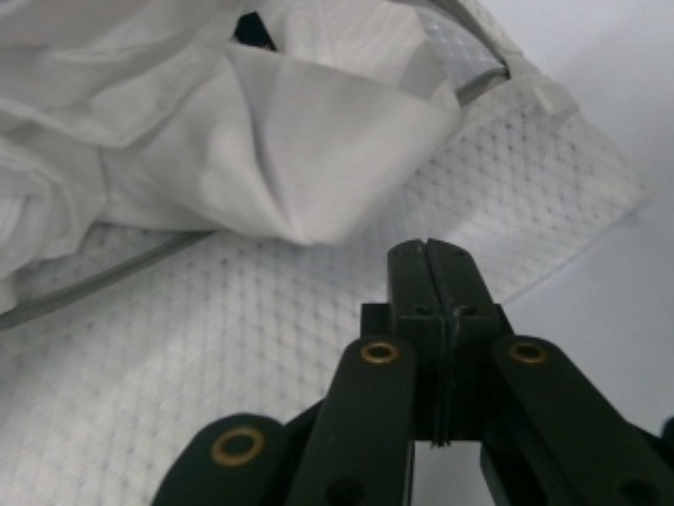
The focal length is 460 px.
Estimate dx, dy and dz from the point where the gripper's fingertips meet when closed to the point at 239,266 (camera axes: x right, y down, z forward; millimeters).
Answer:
(-49, -3, 31)

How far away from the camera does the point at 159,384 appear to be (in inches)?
4.86

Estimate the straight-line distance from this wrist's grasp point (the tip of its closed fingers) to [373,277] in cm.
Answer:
3.3

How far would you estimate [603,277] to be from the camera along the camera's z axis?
0.15 metres

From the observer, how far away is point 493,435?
7.1cm

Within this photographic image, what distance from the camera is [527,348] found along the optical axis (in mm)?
71

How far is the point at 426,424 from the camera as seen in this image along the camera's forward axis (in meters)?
0.08

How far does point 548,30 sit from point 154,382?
23.1 cm

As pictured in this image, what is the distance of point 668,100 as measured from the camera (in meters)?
0.19

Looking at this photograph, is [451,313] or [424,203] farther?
[424,203]

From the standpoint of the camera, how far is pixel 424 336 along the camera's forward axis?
77 mm

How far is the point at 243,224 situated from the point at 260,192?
1.0 centimetres

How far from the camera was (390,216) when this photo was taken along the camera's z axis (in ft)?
0.52

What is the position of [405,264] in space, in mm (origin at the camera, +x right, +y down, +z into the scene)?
(15, 2, 97)

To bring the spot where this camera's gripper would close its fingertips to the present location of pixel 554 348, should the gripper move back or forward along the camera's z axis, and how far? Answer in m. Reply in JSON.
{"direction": "back", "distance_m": 0.042}

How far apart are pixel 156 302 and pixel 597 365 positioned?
13.3 centimetres

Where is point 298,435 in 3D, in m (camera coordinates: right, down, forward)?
(-0.005, 0.025, 0.062)

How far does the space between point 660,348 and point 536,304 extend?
1.59 inches

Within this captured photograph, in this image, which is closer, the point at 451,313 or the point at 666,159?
the point at 451,313

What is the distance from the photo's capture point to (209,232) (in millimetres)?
148

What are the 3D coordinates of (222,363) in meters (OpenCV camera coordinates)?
(-0.031, 0.030, 0.128)

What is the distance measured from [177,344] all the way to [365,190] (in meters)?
0.07

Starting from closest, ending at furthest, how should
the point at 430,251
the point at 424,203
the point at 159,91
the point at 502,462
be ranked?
the point at 502,462 → the point at 430,251 → the point at 159,91 → the point at 424,203

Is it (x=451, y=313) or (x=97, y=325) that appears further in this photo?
(x=97, y=325)

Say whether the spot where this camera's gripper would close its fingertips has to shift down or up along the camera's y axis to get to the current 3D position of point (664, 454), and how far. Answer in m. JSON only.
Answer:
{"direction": "down", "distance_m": 0.018}

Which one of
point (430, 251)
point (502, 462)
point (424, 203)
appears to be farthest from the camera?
point (424, 203)
